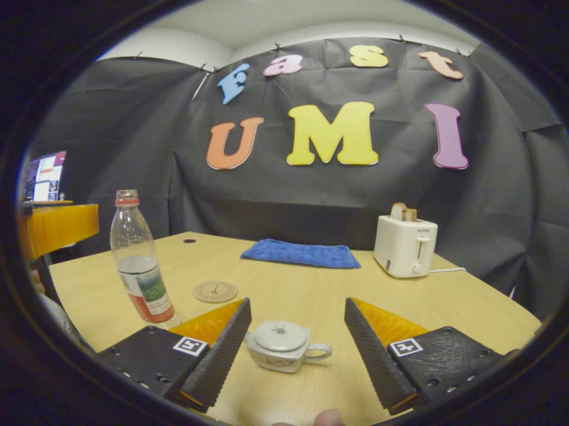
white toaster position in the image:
x=405, y=245
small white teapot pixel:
x=283, y=349
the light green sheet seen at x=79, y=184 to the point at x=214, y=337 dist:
not found
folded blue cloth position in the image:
x=301, y=253
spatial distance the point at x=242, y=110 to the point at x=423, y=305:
44.7 inches
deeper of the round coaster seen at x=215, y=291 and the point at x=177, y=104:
the point at x=177, y=104
